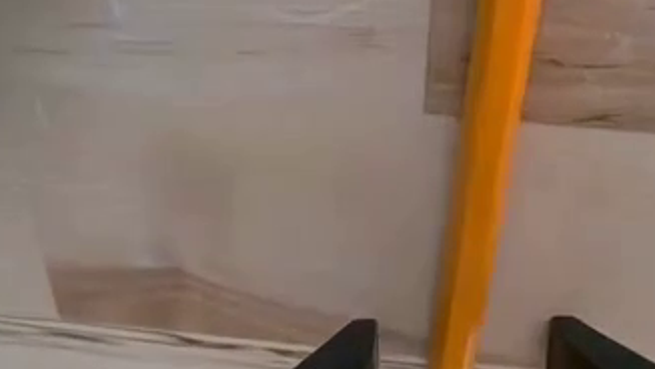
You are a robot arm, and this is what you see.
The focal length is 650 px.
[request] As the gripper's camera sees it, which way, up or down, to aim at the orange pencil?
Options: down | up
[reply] up
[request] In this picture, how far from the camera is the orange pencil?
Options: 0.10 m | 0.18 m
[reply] 0.10 m
